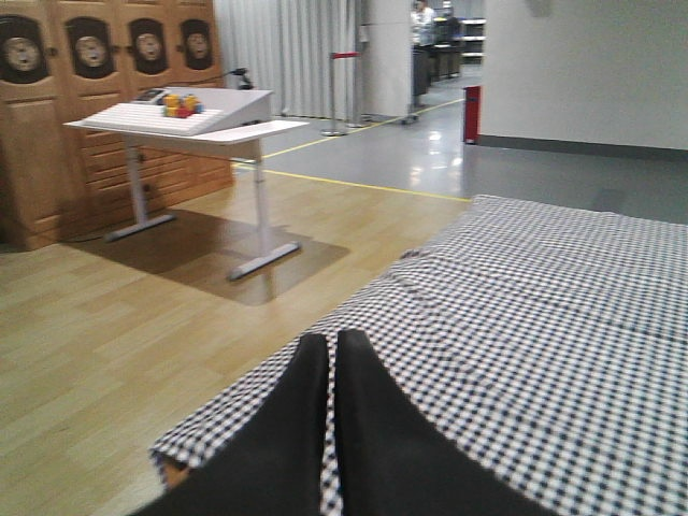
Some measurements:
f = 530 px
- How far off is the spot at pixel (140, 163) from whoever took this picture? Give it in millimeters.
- Estimated at 3368 millimeters.
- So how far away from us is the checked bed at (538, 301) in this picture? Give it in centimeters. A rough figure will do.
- About 114 centimeters.
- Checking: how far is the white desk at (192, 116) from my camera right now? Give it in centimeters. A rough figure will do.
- The depth is 244 centimeters.
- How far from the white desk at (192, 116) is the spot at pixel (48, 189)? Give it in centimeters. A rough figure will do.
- About 106 centimeters, straight-line.
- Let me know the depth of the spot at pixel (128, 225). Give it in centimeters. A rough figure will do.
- The spot at pixel (128, 225) sits about 328 centimeters away.
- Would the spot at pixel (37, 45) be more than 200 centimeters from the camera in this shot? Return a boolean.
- true
